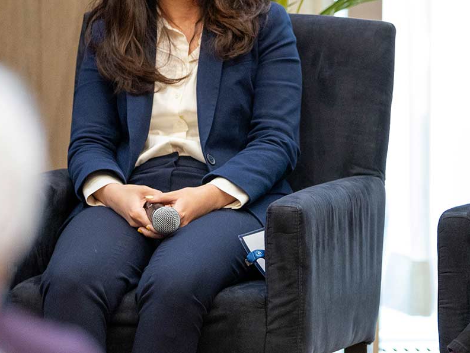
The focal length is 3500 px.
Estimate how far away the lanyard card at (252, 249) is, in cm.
680.1
